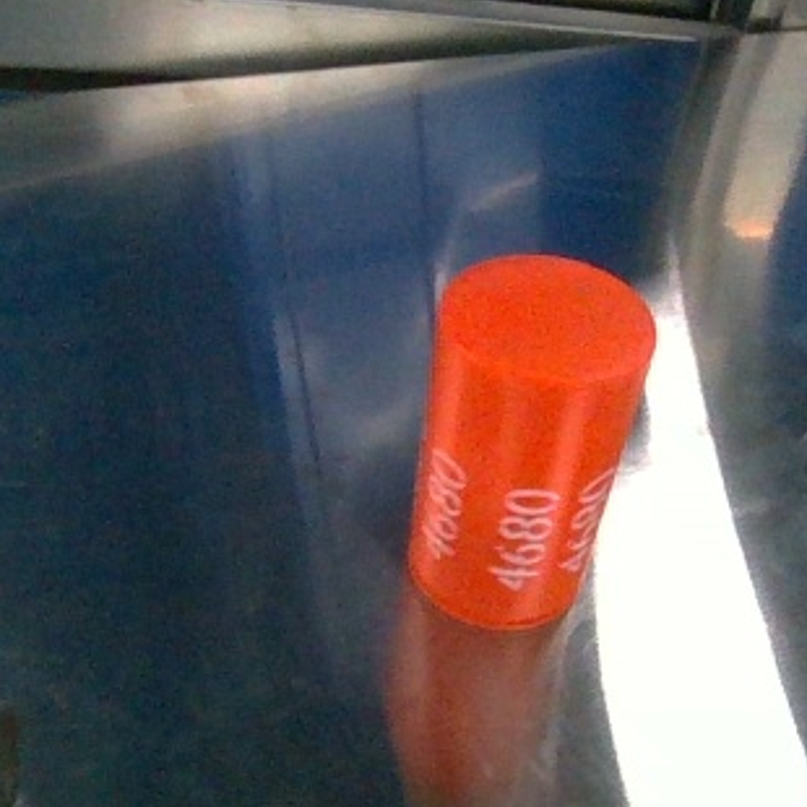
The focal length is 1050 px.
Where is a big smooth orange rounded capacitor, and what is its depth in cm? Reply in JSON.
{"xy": [545, 339], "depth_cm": 22.8}
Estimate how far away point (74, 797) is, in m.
0.23
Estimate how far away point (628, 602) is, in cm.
28.5
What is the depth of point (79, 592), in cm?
28.0
